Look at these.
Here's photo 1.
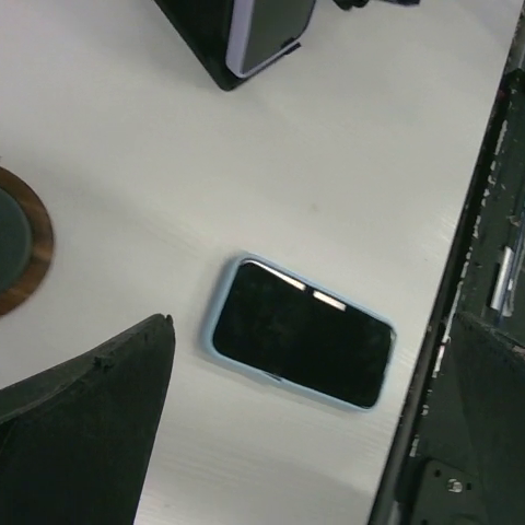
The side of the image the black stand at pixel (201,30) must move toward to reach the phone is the right.
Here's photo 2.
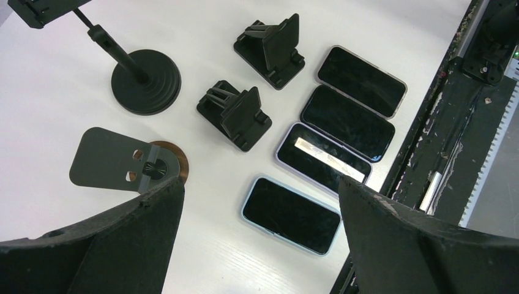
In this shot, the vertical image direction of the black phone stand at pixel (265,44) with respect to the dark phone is up.
